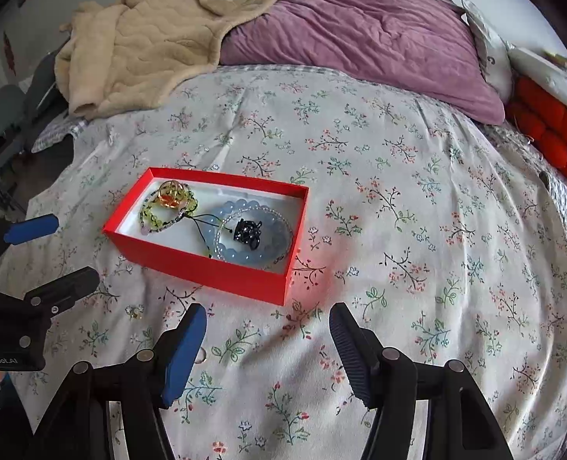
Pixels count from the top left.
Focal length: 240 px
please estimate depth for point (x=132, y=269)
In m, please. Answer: I'd say 0.216 m.
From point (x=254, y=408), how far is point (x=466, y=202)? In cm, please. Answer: About 34.5 cm apart.
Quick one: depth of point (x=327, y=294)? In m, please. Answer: About 0.198 m from the camera.
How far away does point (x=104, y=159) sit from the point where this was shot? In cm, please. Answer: About 38.2 cm.
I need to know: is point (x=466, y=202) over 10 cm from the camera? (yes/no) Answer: Yes.
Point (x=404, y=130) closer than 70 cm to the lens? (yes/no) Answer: Yes.
